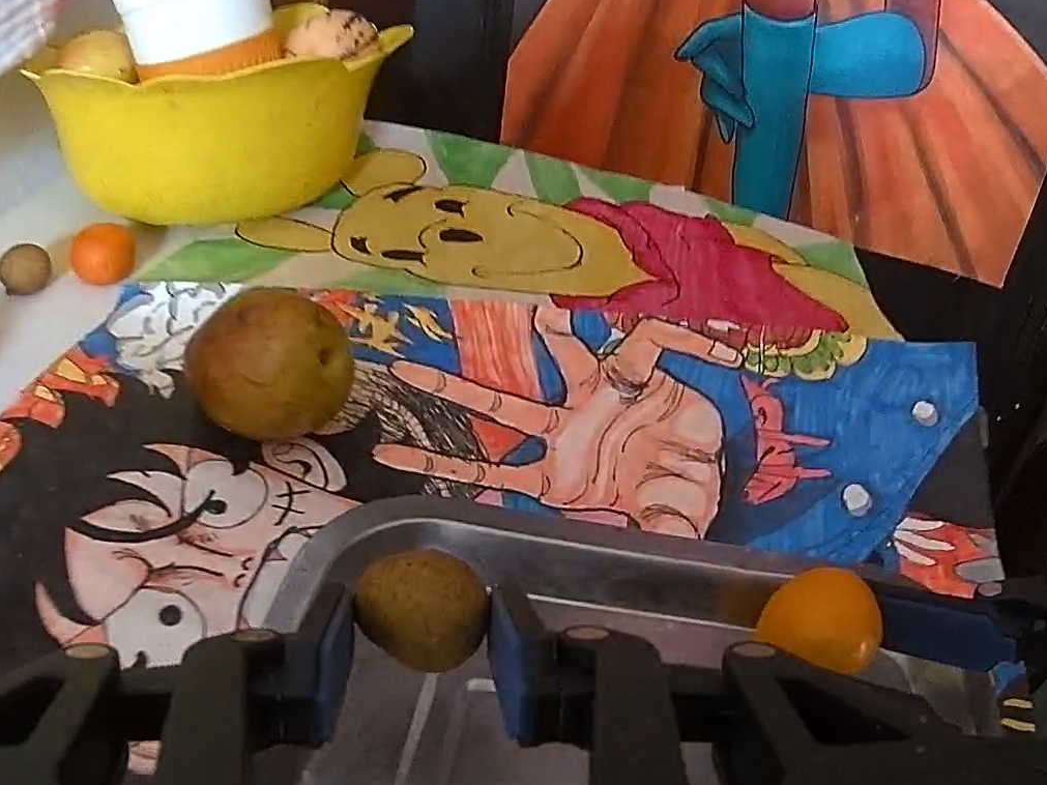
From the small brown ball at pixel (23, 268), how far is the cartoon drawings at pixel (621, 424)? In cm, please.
28.4 cm

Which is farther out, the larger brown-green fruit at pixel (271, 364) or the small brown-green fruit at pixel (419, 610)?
the larger brown-green fruit

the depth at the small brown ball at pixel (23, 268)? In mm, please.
335 mm

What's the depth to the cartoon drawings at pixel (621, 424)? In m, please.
0.269 m

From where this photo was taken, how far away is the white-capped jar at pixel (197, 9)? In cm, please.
33.5 cm

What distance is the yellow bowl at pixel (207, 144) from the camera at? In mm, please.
346 mm

